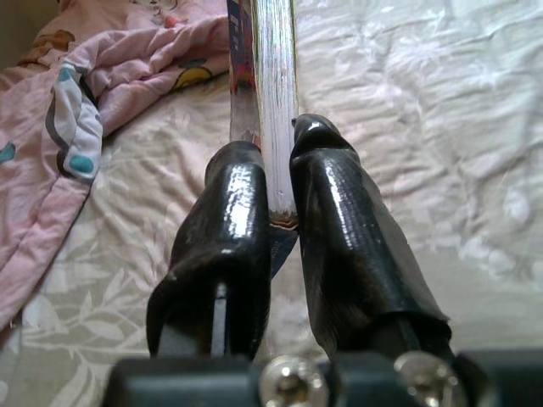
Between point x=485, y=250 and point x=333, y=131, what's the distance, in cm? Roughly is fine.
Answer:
27 centimetres.
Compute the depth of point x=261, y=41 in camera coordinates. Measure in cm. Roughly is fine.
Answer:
10 centimetres.
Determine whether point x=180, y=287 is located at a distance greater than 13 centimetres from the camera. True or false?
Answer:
False.
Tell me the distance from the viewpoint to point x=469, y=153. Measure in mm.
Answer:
358 millimetres.
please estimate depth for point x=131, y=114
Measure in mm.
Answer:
523 millimetres.
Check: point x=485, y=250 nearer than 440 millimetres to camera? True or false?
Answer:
True.
